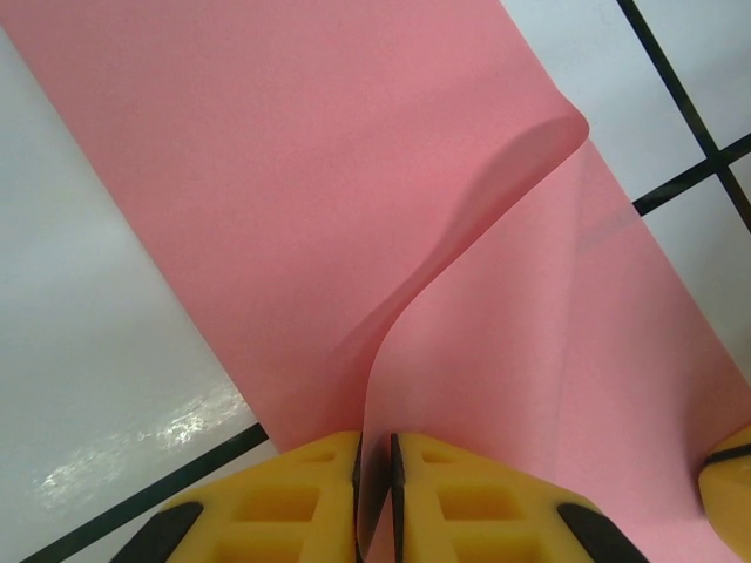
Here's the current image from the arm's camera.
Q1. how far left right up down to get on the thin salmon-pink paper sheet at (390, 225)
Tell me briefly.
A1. Roughly 0.002 m to the right and 0.040 m up.

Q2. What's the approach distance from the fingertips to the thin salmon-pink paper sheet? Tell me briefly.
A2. Approx. 0.025 m.

